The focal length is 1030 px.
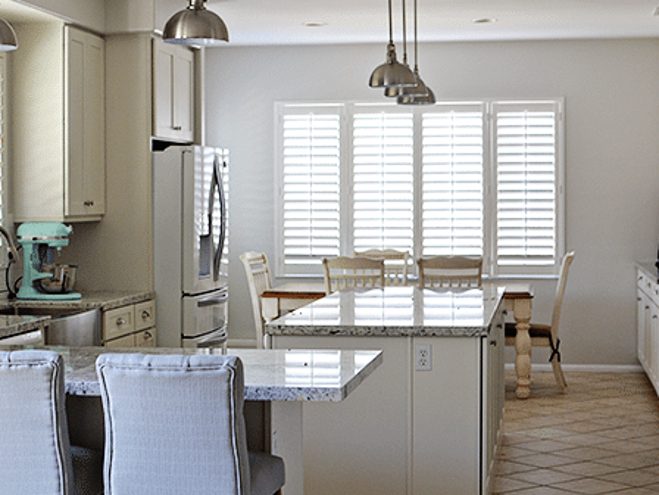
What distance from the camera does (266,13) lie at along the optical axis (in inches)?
278

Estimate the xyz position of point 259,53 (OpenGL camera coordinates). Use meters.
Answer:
(-0.59, 1.63, -8.63)

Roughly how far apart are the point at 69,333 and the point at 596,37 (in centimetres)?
520

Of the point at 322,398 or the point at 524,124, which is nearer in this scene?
the point at 322,398

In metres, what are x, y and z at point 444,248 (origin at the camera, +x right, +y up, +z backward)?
(0.94, -0.01, -8.42)

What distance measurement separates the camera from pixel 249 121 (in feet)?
28.5

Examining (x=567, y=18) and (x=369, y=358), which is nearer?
(x=369, y=358)

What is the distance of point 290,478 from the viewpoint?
9.55 ft

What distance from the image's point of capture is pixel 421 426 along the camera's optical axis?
4.12 meters

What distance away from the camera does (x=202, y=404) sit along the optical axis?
238 centimetres

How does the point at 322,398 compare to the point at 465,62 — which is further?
the point at 465,62

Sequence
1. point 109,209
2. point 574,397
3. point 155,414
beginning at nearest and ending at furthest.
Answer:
point 155,414 < point 109,209 < point 574,397

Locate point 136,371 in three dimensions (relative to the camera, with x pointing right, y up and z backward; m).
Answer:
(-0.45, -0.29, -2.39)

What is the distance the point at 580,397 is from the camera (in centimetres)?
729

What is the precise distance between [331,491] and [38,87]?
9.31ft

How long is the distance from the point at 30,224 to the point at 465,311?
2365 mm

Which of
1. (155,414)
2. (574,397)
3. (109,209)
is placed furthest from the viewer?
(574,397)

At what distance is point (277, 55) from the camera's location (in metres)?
8.62

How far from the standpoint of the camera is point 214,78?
8.72 m

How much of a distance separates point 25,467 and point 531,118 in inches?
257

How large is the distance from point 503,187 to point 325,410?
458cm

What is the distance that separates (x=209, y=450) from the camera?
2.40m

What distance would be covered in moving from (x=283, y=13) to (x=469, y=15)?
131cm
